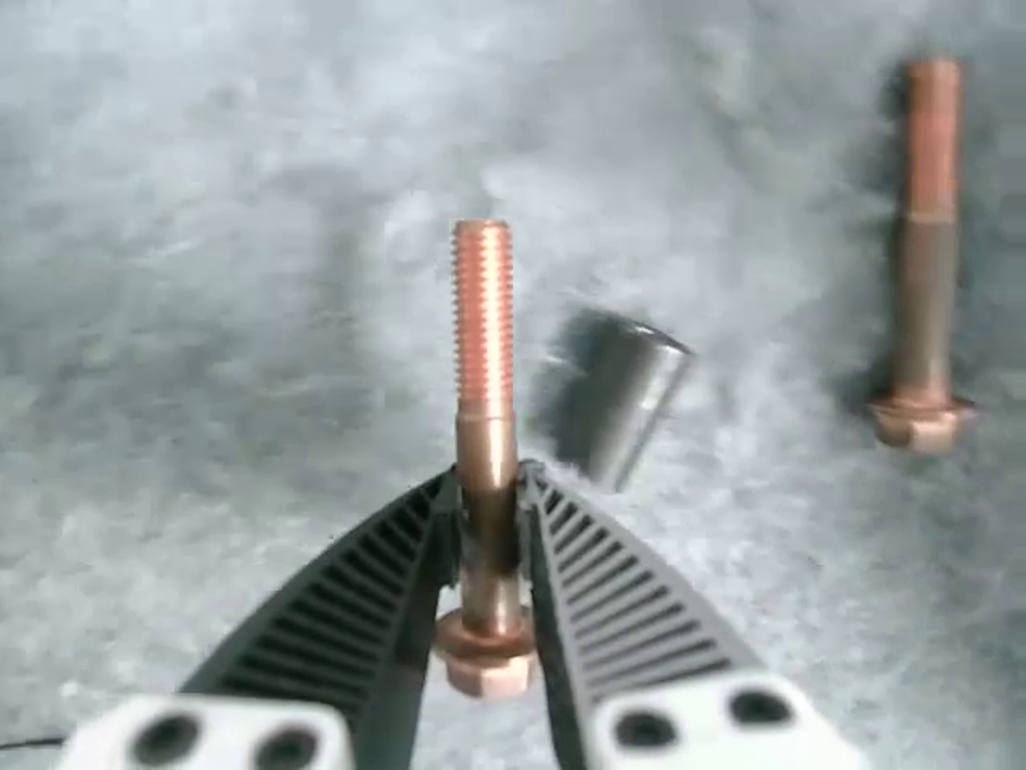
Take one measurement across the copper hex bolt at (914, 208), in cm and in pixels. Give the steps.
Real span ≈ 7.4 cm
Endpoints: (909, 69), (924, 453)
Span in the image = √((924 - 909)² + (453 - 69)²) = 384 px
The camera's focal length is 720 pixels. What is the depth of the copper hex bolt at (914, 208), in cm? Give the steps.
Distance from the camera = focal length · real span / span in the image = 720 · 7.4 / 384 = 13.9 cm
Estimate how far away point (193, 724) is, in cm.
7.3
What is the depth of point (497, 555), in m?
0.126
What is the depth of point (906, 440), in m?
0.146
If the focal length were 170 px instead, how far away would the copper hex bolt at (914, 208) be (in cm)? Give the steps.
Distance from the camera = focal length · real span / span in the image = 170 · 7.4 / 384 = 3.3 cm
